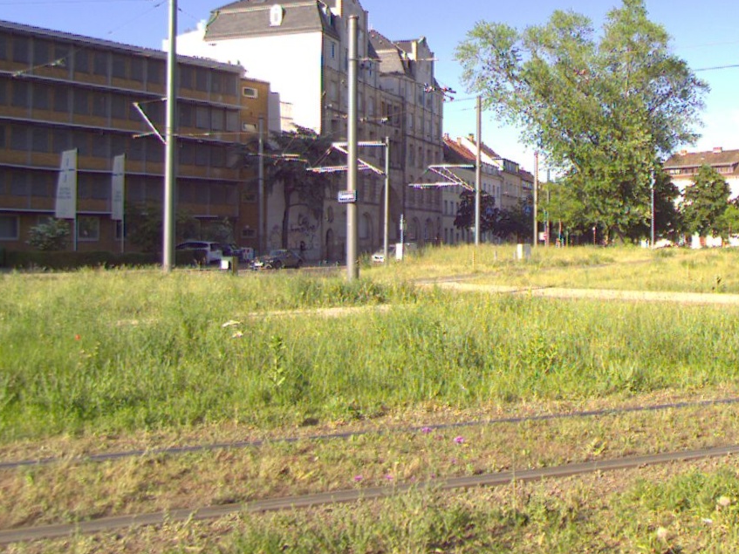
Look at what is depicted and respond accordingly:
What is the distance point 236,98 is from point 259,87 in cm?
276

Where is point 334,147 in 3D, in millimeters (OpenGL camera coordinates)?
(-2884, 10782, -74231)

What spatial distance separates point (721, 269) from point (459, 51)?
4492 cm

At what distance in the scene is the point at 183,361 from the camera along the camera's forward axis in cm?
900

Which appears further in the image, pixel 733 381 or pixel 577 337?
pixel 577 337

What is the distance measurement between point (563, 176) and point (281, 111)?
1055 inches

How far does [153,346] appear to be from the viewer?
29.6 ft

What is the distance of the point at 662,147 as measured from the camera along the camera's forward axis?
73.2 meters

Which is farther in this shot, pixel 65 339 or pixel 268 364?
pixel 65 339

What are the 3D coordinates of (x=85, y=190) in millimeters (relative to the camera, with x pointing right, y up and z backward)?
(-21466, 6448, -67593)

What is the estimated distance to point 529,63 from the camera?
2812 inches

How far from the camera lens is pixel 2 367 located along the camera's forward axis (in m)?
8.27

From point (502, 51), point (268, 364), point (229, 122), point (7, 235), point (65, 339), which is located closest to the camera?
point (268, 364)

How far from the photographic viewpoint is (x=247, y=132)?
71727 mm

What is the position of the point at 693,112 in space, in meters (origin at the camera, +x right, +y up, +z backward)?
(27.96, 13.66, -71.25)

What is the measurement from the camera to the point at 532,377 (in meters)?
8.03

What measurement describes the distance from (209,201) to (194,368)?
67.9 m

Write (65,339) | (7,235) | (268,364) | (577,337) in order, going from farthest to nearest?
(7,235)
(577,337)
(65,339)
(268,364)

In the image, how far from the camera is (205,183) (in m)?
75.0

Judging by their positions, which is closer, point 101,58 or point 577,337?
point 577,337

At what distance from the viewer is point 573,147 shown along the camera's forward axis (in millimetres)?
68817

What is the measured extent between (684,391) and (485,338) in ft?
7.94

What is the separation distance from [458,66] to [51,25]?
102 feet
